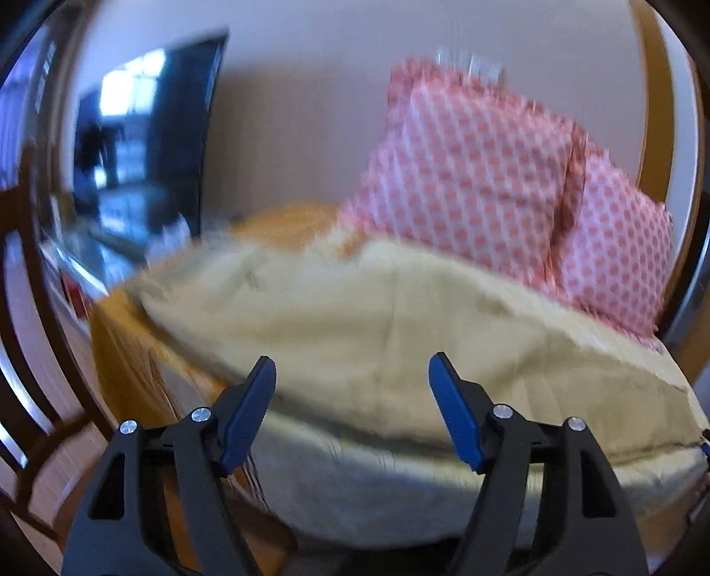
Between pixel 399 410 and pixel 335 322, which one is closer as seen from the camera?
pixel 399 410

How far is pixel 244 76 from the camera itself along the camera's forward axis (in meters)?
0.61

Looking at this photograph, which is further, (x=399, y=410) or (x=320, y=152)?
(x=320, y=152)

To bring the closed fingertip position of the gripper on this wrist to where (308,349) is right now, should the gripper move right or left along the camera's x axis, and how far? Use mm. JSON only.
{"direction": "left", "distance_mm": 36}

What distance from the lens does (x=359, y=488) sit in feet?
0.52

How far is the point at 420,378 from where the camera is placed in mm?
224

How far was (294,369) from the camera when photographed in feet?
0.61

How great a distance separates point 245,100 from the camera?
2.123ft

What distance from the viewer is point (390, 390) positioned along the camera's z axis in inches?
8.07

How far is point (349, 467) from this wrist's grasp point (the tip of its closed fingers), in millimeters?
87

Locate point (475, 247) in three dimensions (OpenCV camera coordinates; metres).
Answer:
(0.247, -0.085, 0.516)

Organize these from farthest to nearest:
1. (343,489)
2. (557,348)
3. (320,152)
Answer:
(320,152)
(557,348)
(343,489)

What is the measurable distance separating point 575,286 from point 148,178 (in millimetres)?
1226

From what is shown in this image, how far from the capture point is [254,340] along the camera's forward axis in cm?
20.1

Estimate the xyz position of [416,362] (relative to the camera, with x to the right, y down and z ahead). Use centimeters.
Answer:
(5.7, 6.8, 24.2)

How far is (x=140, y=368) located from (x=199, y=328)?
8.8 cm

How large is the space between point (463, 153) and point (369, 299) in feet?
1.33

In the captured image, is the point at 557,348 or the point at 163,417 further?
the point at 557,348

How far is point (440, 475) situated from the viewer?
0.472ft

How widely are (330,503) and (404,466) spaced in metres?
0.09

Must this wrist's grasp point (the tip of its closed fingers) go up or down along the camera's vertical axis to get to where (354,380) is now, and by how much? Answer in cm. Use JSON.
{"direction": "down", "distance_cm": 3.4}

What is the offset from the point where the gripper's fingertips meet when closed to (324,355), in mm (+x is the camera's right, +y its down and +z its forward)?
(-23, 18, 81)

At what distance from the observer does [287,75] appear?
59.2 centimetres

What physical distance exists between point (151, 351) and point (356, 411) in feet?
0.58

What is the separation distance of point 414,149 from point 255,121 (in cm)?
49.7

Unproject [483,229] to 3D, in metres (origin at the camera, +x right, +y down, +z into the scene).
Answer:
(0.263, -0.121, 0.505)

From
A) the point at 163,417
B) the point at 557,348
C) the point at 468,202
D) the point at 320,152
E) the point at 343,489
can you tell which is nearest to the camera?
the point at 343,489
